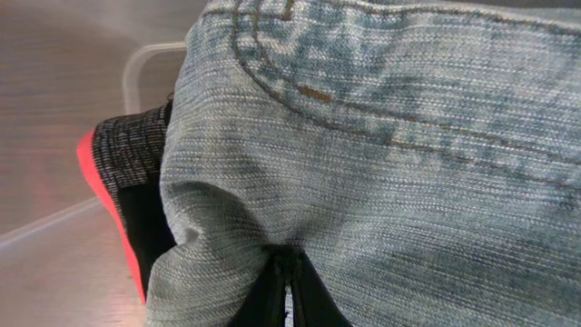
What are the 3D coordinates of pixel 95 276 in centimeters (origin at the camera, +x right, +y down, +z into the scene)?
(-12.9, 7.4, 19.1)

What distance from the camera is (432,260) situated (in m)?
0.119

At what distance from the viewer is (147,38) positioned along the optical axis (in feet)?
0.520

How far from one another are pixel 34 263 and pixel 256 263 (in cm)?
19.4

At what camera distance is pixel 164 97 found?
162 millimetres

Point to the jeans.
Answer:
(381, 163)

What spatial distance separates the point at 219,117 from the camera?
100mm

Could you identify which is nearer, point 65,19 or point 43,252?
point 65,19

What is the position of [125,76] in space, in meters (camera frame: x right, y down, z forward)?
(-0.094, -0.049, 0.165)

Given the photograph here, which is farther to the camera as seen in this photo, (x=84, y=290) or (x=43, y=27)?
(x=84, y=290)

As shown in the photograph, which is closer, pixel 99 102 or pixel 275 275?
pixel 275 275

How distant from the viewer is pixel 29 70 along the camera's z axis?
6.85 inches

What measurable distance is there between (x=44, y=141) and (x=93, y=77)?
0.055 m

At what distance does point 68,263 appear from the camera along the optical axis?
193 millimetres

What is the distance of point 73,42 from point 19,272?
0.160 metres

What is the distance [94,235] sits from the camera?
186 millimetres

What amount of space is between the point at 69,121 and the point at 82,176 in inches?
1.34

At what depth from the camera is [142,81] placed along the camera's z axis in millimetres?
163
